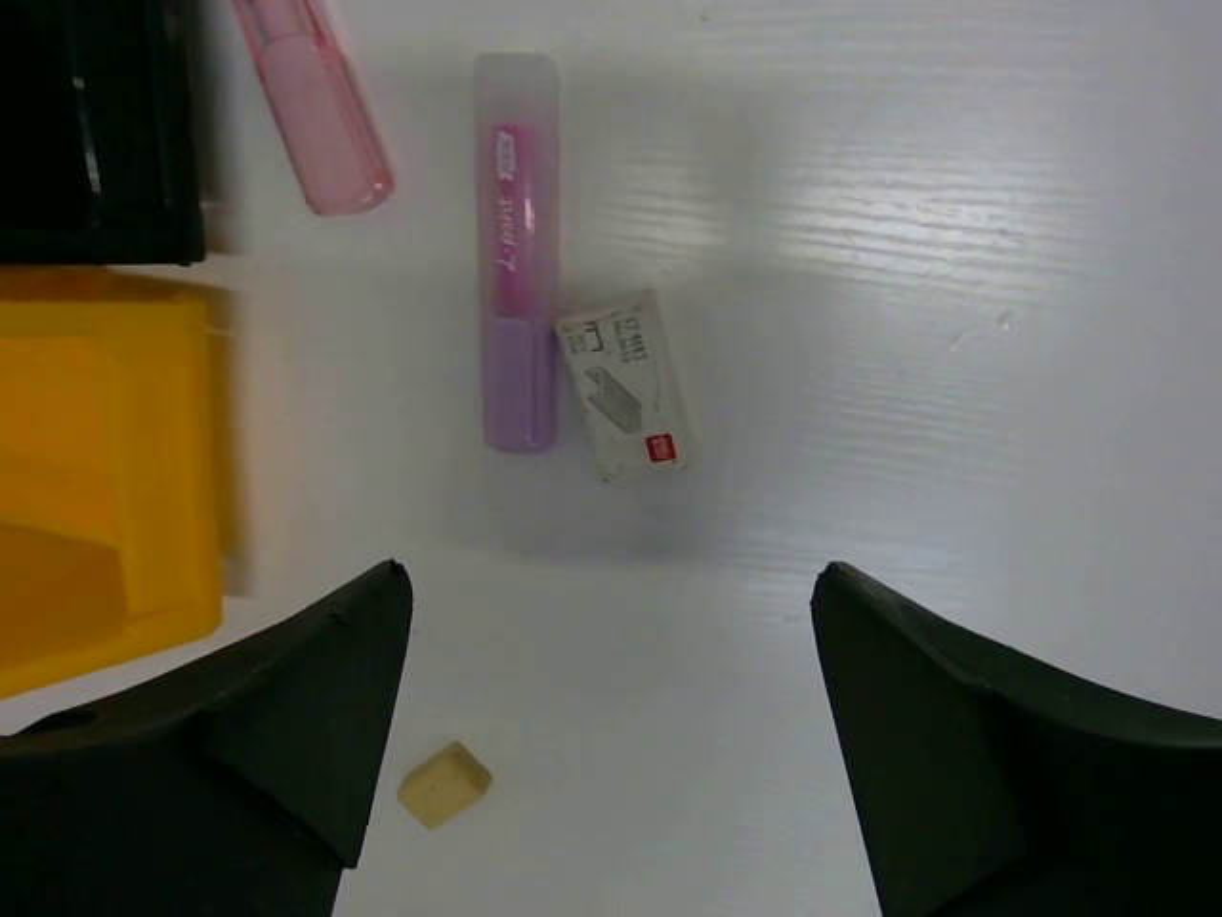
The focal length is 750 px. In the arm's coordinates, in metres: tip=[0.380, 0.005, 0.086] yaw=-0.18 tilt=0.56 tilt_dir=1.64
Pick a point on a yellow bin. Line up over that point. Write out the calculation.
Yellow bin: at (125, 501)
Where the gripper would land: (657, 447)
Offset right in the image ~ -0.165 m
Offset up in the image ~ -0.015 m
Image right, in the arm's axes = (cos(yaw), sin(yaw)) = (cos(-0.18), sin(-0.18)) = (0.984, -0.179)
Image up, in the arm's axes = (-sin(yaw), cos(yaw)) = (0.179, 0.984)
Move = offset right * image right + offset up * image up = -0.165 * (0.984, -0.179) + (-0.015) * (0.179, 0.984) = (-0.165, 0.015) m
Goal = tip + move = (0.380, 0.005) + (-0.165, 0.015) = (0.215, 0.020) m
Distance to move = sqrt((-0.165)**2 + 0.015**2) = 0.166 m
Lined up before moving (within 0.02 m)? 0.166 >= 0.02, so no
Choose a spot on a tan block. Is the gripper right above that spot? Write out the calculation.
Tan block: at (451, 782)
Where the gripper would land: (657, 447)
Offset right in the image ~ -0.082 m
Offset up in the image ~ -0.144 m
Image right, in the arm's axes = (cos(yaw), sin(yaw)) = (cos(-0.18), sin(-0.18)) = (0.984, -0.179)
Image up, in the arm's axes = (-sin(yaw), cos(yaw)) = (0.179, 0.984)
Move = offset right * image right + offset up * image up = -0.082 * (0.984, -0.179) + (-0.144) * (0.179, 0.984) = (-0.106, -0.127) m
Goal = tip + move = (0.380, 0.005) + (-0.106, -0.127) = (0.274, -0.122) m
Distance to move = sqrt((-0.106)**2 + (-0.127)**2) = 0.165 m
Lined up (within 0.02 m)? 0.165 >= 0.02, so no
